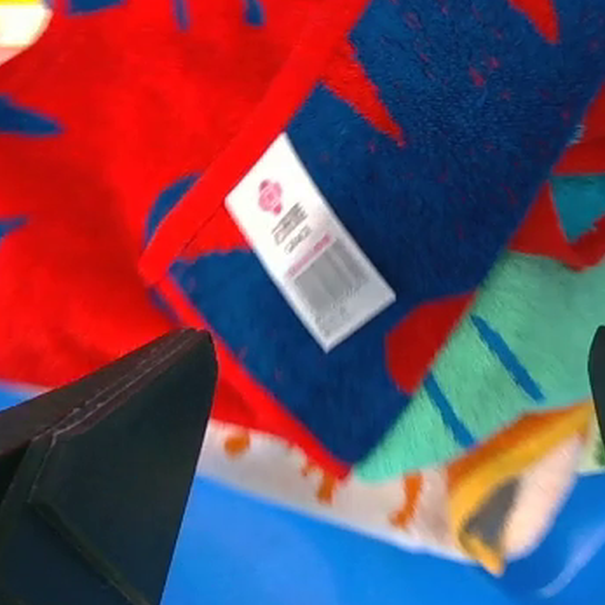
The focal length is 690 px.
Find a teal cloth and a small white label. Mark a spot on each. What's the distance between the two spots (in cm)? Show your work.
Teal cloth: at (513, 358), depth ≈ 18.7 cm
Small white label: at (333, 288), depth ≈ 17.4 cm
Offset in the image plane ≈ 5.1 cm
Depth offset = 18.7 - 17.4 = 1.3 cm
Distance = √(offset in the image plane² + depth offset²) = √(5.1² + 1.3²) = 5.3 cm
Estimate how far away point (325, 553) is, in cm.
22.3
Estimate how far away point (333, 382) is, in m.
0.185
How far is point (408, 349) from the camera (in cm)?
18.0
